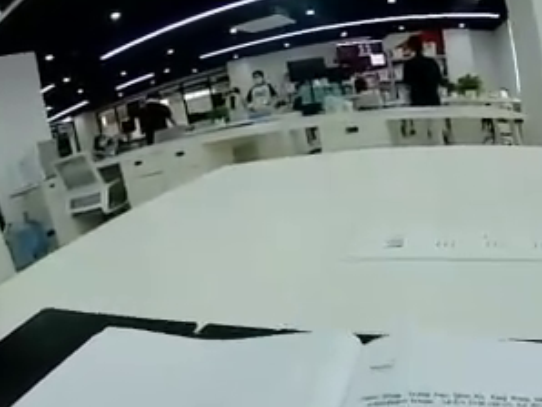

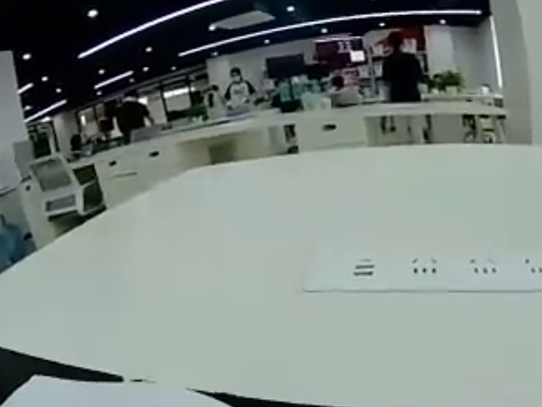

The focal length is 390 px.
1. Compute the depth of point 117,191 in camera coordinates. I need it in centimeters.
roughly 257.2 cm
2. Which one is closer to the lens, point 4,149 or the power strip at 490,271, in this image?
the power strip at 490,271
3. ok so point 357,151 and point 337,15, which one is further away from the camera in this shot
point 337,15
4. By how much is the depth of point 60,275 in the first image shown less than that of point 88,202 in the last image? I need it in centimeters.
242.8 cm
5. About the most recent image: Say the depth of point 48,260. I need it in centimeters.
roughly 44.0 cm
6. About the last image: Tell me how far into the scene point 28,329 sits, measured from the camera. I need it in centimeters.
roughly 25.6 cm
